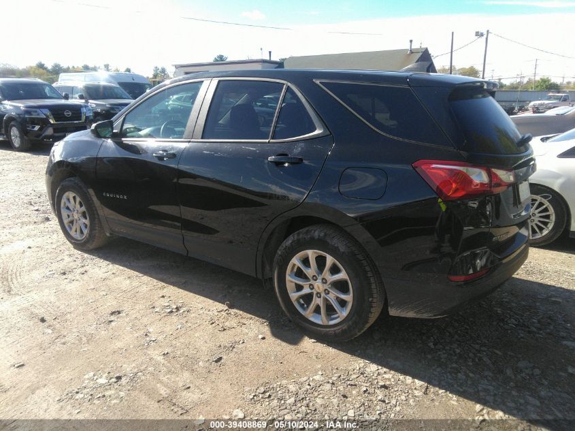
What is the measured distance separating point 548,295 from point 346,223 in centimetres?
216

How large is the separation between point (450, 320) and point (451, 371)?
25.4 inches

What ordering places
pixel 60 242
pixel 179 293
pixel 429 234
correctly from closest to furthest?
1. pixel 429 234
2. pixel 179 293
3. pixel 60 242

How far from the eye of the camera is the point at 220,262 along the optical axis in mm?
3621

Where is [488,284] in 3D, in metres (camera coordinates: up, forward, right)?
(-0.42, 2.72, 1.23)

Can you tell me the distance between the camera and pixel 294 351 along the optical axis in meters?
3.03

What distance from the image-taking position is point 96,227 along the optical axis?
4578 mm

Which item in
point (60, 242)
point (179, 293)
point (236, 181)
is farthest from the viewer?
point (60, 242)

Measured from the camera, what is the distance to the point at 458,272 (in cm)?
258

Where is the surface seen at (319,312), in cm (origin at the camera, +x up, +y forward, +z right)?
(-67, 311, 22)

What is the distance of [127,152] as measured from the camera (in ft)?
13.3

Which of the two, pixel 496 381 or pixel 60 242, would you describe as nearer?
pixel 496 381

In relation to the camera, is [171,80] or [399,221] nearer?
[399,221]

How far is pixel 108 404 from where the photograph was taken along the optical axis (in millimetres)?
2555

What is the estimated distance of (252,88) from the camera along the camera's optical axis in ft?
11.4

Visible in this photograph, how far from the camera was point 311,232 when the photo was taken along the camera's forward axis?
298 cm

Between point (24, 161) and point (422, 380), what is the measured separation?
11.1 meters

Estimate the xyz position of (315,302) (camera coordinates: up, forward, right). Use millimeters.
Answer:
(-600, 3068, 192)

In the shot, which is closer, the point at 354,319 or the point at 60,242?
the point at 354,319

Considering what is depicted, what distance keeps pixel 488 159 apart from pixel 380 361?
1429mm

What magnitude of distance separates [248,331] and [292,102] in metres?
1.70

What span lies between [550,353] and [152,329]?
2771 mm

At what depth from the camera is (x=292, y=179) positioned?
3.01 m
